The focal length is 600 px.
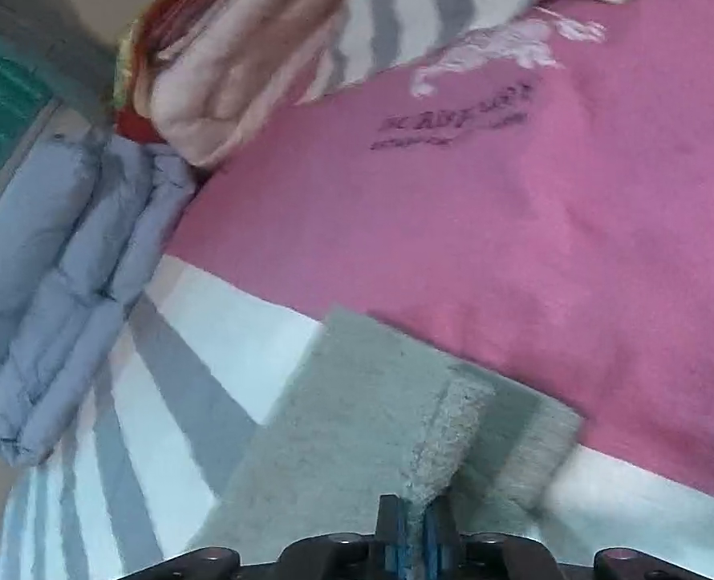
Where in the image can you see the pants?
[367,423]

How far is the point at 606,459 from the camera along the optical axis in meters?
0.136

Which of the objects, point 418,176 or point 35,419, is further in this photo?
point 35,419

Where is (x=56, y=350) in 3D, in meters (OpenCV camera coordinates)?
(-0.434, 0.076, 0.778)

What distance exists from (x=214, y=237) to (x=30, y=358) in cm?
41.0

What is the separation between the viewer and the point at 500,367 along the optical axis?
186mm

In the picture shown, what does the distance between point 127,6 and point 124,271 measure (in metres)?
1.149

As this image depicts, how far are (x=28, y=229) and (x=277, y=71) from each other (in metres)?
0.402

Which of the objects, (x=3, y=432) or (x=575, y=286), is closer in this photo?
(x=575, y=286)

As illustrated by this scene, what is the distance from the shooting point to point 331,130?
48.1 cm

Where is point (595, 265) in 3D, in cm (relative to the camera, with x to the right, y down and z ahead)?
(7.6, -0.9, 18.0)

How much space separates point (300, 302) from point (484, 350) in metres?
0.150

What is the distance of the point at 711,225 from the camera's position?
0.152m

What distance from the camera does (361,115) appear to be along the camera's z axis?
1.477 ft

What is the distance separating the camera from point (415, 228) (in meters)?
0.281

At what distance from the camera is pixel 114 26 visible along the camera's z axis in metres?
1.511

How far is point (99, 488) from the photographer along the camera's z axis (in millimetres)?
462

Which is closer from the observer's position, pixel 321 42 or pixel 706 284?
pixel 706 284
